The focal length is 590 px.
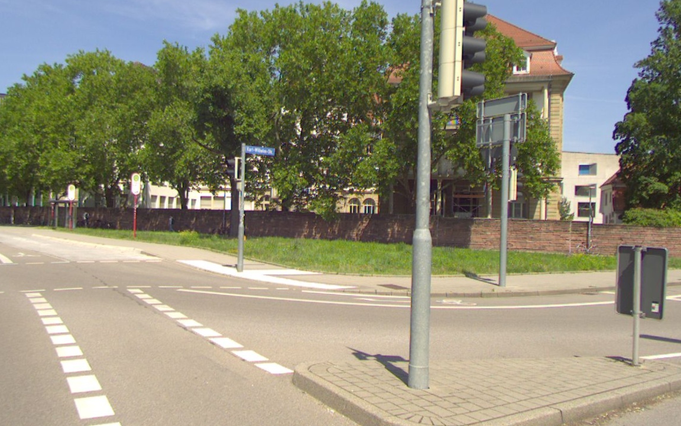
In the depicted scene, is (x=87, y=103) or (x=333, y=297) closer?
(x=333, y=297)

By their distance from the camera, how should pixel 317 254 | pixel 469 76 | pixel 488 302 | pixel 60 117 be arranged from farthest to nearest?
pixel 60 117, pixel 317 254, pixel 488 302, pixel 469 76

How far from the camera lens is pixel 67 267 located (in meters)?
14.8

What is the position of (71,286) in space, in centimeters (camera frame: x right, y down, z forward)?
(-539, 142, 1124)

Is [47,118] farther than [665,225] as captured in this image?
Yes

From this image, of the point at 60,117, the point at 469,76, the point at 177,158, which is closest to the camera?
the point at 469,76

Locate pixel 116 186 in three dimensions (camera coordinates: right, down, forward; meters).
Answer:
(-27.29, -3.07, 68.94)

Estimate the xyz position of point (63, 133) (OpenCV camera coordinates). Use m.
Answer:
(-28.72, -7.92, 57.97)

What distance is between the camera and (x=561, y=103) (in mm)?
56391

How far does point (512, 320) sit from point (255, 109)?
22.4 m

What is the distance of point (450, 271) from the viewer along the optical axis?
61.2 feet

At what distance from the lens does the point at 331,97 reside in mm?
50762

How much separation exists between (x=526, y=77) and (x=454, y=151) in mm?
19003

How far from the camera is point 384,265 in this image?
60.6 ft

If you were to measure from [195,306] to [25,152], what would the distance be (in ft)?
206

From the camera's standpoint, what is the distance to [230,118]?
29.9 meters

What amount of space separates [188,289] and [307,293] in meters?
2.63

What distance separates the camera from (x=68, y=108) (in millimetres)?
55128

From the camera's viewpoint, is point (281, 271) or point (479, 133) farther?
point (479, 133)

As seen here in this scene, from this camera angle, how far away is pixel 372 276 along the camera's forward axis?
54.6 feet

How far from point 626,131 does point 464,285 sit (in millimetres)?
69168

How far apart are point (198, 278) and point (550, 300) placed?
27.4 feet

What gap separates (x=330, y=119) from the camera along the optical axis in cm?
5165
